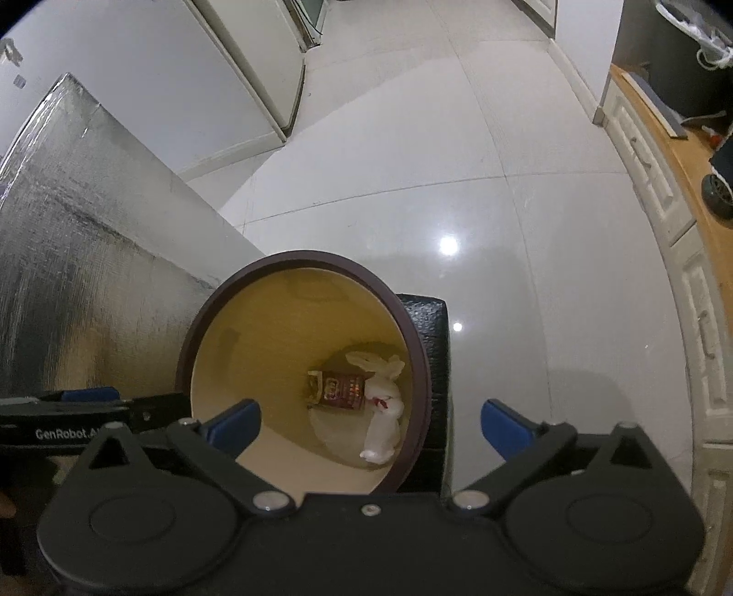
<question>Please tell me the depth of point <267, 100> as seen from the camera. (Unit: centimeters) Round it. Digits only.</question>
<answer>90</answer>
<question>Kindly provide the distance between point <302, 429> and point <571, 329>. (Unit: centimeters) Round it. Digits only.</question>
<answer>61</answer>
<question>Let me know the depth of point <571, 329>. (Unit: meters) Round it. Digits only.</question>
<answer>0.68</answer>
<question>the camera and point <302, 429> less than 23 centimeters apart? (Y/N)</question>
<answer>N</answer>
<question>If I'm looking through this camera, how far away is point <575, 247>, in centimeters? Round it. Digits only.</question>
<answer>73</answer>
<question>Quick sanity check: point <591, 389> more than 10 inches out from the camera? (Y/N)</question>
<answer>Y</answer>
